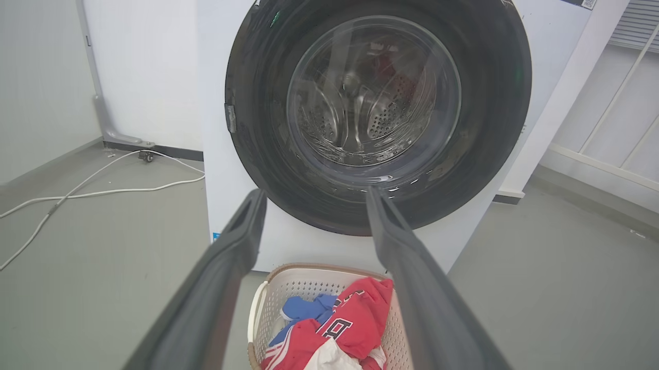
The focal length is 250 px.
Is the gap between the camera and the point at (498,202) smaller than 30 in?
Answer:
no
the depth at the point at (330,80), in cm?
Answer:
about 46 cm
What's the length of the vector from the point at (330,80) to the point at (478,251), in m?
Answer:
about 0.84 m
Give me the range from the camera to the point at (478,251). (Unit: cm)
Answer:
about 91 cm
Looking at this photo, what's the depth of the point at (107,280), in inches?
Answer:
about 24 in
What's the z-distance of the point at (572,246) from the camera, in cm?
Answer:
about 102 cm
